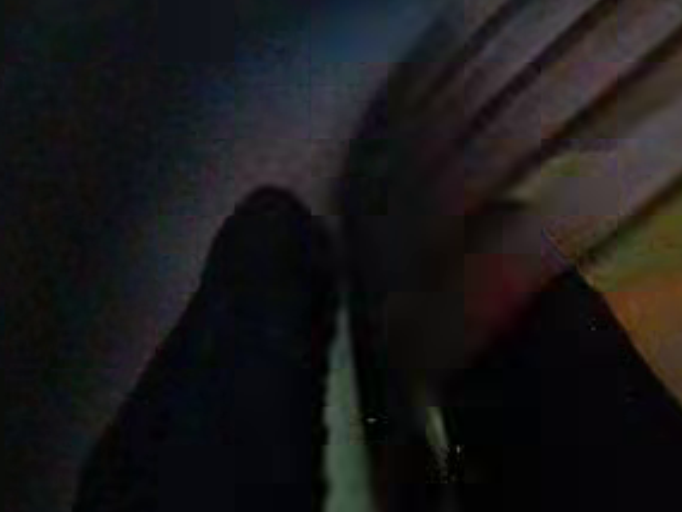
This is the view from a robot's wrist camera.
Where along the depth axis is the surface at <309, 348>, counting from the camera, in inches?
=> Somewhere near 2.9 in.
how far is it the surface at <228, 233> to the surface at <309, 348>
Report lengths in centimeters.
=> roughly 1.9 cm
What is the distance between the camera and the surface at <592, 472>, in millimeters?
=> Its depth is about 66 mm.
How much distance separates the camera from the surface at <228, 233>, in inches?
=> Close to 3.5 in.
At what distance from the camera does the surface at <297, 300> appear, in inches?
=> The depth is 3.1 in.
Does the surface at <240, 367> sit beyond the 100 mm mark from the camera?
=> No.
